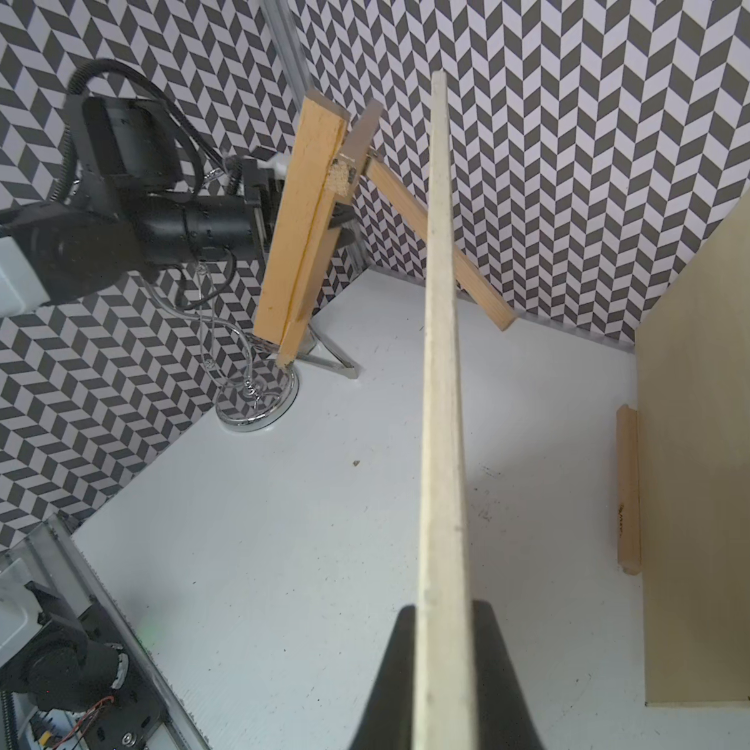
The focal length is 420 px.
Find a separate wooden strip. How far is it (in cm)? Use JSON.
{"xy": [624, 417], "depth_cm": 55.4}
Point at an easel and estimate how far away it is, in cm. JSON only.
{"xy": [287, 300], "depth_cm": 33.9}
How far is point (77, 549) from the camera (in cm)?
62.5
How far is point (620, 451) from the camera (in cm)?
53.8
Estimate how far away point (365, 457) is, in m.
0.622
